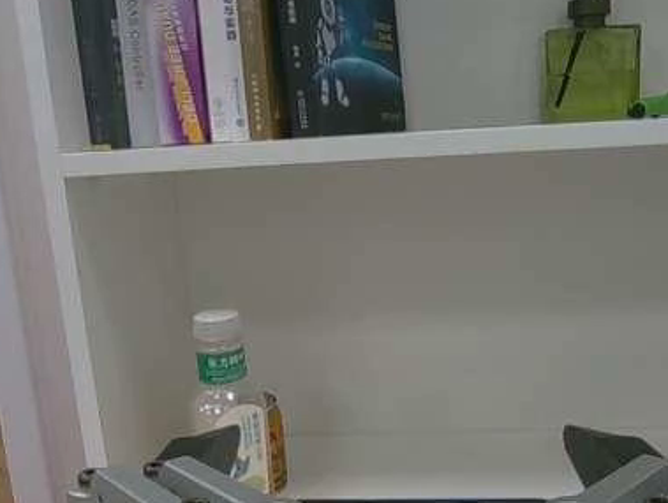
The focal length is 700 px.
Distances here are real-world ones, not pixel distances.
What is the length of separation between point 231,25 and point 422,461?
0.445 meters

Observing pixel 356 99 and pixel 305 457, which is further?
pixel 305 457

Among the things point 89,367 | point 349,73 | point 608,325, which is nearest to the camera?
point 89,367

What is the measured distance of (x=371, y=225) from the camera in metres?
0.726

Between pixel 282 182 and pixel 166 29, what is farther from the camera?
pixel 282 182

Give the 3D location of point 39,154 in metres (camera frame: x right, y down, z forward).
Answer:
(-0.189, -0.062, 0.460)

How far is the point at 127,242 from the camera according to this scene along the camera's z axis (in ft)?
2.036

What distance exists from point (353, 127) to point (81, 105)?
215 mm

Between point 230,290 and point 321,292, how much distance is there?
0.326 ft

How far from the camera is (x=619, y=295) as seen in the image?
0.706 meters

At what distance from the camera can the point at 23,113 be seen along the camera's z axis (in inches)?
26.43

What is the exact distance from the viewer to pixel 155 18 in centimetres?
55.4

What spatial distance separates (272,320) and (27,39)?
391 mm

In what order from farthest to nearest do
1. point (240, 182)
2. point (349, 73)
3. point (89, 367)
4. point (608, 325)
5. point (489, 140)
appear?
1. point (608, 325)
2. point (240, 182)
3. point (349, 73)
4. point (89, 367)
5. point (489, 140)

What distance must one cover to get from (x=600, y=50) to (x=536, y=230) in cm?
18.2

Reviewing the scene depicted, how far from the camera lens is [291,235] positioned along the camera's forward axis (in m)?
0.738

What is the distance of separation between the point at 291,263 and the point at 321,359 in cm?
10.9

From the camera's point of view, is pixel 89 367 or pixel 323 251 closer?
pixel 89 367

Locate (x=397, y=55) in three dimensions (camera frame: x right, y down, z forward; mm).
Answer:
(62, -187, 674)

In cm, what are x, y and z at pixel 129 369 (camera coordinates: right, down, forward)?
(-17.5, 10.2, 60.4)

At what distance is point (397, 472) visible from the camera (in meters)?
0.675

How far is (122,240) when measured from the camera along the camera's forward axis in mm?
609

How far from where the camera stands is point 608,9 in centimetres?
62.9
